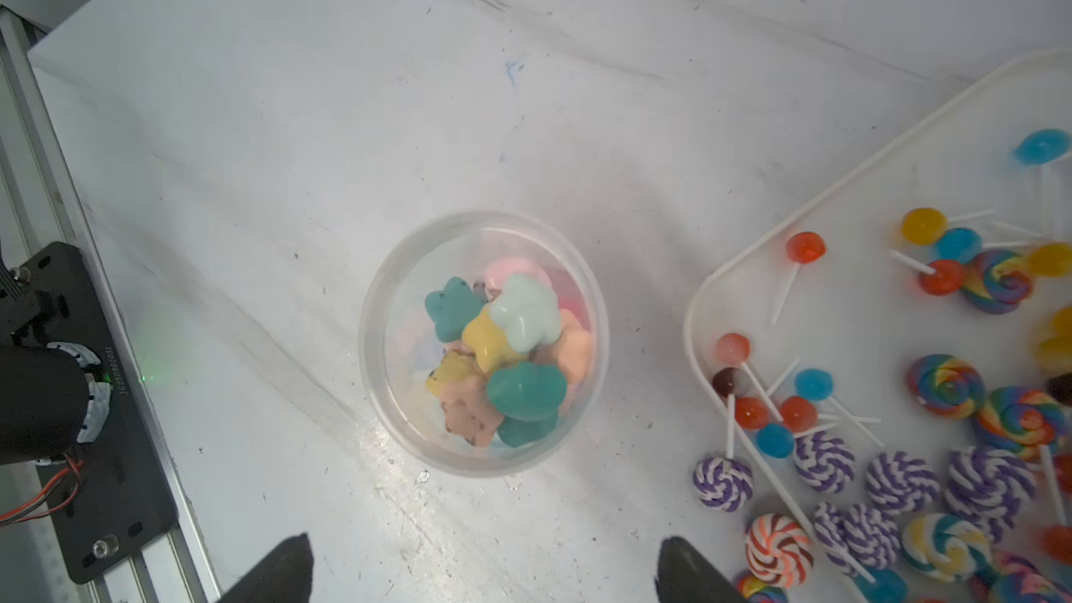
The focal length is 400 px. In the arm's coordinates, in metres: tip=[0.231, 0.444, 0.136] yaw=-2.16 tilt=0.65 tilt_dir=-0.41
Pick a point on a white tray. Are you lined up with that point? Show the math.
White tray: pixel (698, 320)
Where the gripper would land if lowered vertically: (515, 477)
Gap right in the image: about 0.093 m
Gap up in the image: about 0.074 m
Image right, in the arm's axes = (cos(yaw), sin(yaw)) = (cos(-2.16), sin(-2.16)) = (-0.556, -0.831)
Image up, in the arm's axes = (-sin(yaw), cos(yaw)) = (0.831, -0.556)
Move = gap right * image right + gap up * image up = 0.093 * (-0.556, -0.831) + 0.074 * (0.831, -0.556) = (0.010, -0.118) m
Goal = tip + move = (0.231, 0.444) + (0.010, -0.118) = (0.241, 0.326) m
Length of the move = sqrt(0.010^2 + (-0.118)^2) = 0.118 m
Lined up (within 0.02 m)? 0.118 >= 0.02, so no
